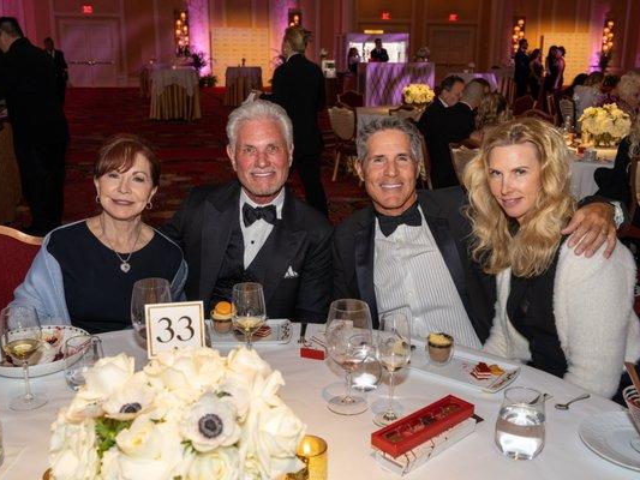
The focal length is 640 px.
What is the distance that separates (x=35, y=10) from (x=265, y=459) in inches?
874

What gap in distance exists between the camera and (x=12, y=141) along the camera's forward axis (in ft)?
21.2

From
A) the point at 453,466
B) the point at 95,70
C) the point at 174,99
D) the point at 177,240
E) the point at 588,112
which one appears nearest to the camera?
the point at 453,466

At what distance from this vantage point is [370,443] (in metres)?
1.39

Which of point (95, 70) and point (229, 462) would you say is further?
point (95, 70)

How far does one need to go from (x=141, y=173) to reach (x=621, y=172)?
3.69 metres

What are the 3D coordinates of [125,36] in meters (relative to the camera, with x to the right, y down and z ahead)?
(-6.21, -6.50, 20.61)

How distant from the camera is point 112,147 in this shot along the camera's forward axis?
2.36 meters

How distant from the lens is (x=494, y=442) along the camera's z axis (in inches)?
54.9

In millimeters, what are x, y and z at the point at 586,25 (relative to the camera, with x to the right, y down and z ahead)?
(8977, -7217, 21517)

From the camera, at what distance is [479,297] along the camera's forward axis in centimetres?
234

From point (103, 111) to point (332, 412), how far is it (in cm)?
1470

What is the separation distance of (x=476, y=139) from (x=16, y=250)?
3541 mm

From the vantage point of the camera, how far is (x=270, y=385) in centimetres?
96

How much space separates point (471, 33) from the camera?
21.4 m

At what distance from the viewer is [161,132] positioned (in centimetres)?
1197

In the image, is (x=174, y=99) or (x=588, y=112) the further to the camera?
(x=174, y=99)

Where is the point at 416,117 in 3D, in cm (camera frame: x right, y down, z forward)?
(119, -152, 793)

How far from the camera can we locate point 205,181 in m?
7.77

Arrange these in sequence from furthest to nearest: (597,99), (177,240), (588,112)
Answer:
1. (597,99)
2. (588,112)
3. (177,240)

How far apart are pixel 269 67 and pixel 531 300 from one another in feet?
68.2

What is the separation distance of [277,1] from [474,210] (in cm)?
2041

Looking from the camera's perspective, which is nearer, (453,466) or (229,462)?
(229,462)
